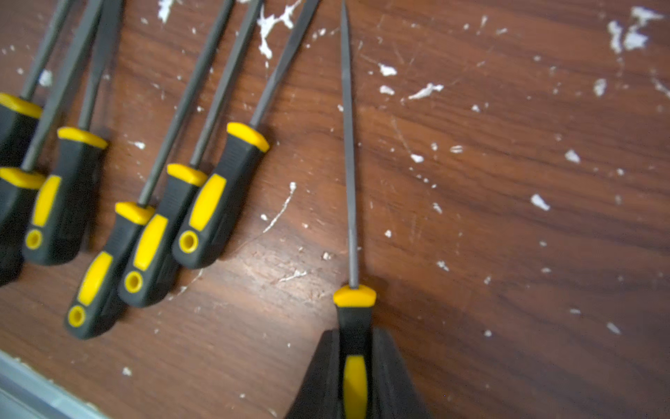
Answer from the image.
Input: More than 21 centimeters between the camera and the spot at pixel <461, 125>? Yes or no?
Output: No
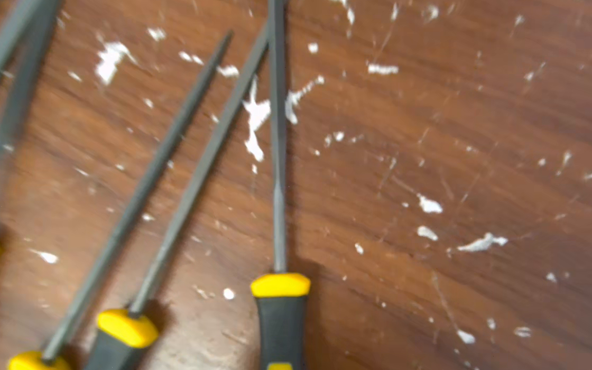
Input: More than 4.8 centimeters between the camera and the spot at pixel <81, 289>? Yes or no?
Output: Yes
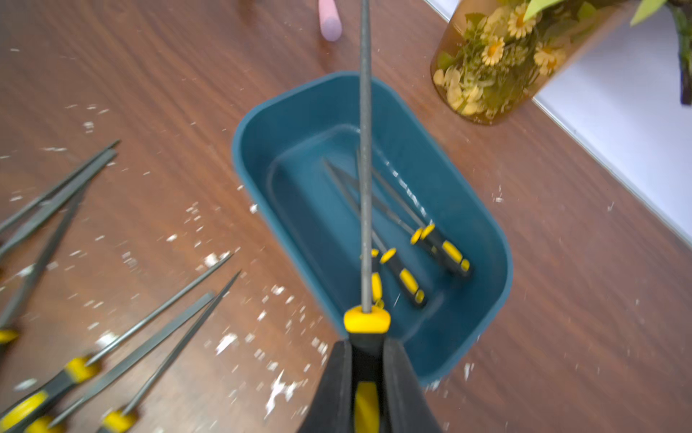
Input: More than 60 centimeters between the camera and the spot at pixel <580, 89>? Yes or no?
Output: No
